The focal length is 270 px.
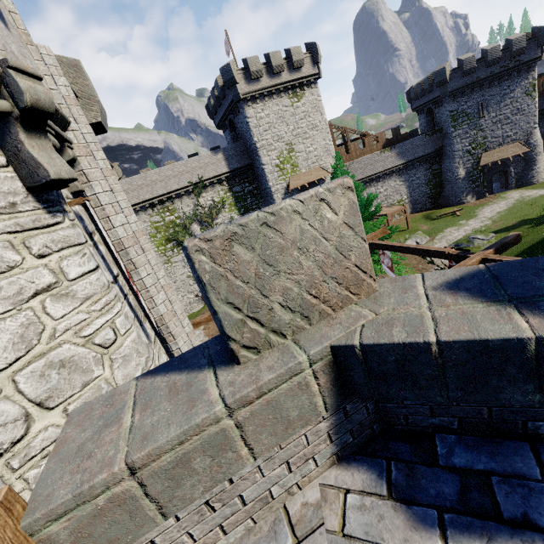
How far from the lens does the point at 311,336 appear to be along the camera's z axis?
2045mm

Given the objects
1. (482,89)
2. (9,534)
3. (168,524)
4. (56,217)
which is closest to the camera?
(9,534)

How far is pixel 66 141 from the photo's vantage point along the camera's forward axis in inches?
196

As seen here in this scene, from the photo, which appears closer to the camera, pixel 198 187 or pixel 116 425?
pixel 116 425

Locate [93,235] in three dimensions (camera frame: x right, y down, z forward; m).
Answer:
(-3.53, -0.73, 5.36)

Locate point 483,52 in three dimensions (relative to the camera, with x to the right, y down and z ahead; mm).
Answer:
(24619, -25610, 31703)

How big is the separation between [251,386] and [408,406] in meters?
1.31

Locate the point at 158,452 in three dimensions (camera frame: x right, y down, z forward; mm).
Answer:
(-667, 1061, 1598)

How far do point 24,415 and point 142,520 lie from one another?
9.42 feet

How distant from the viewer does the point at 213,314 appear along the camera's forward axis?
6.20 feet

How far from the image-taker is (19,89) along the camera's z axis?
133 inches

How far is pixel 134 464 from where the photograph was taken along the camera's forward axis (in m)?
1.56

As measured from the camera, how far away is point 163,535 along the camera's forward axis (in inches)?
67.6

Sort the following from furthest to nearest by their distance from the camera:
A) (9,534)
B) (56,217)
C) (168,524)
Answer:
(56,217) > (168,524) > (9,534)

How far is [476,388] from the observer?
165 cm

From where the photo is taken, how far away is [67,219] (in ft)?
14.3

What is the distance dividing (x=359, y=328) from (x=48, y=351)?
4.10 m

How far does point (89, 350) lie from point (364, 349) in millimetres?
4151

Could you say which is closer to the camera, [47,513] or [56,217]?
[47,513]

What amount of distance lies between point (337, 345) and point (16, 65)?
4.96m

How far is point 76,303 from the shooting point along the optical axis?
4070 mm

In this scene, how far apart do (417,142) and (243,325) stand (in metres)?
43.9
